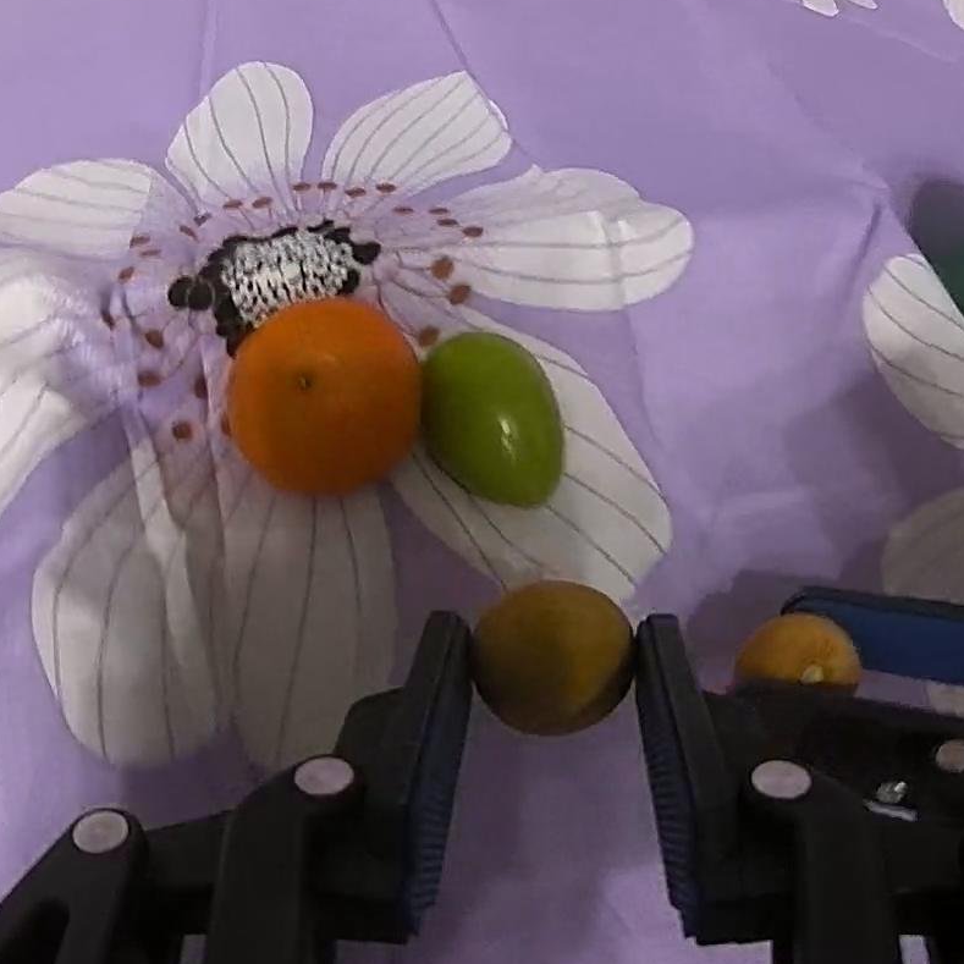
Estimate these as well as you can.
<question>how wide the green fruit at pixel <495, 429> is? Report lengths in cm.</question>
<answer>3.3 cm</answer>
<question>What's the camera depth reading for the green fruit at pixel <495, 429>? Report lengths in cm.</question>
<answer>17.2 cm</answer>
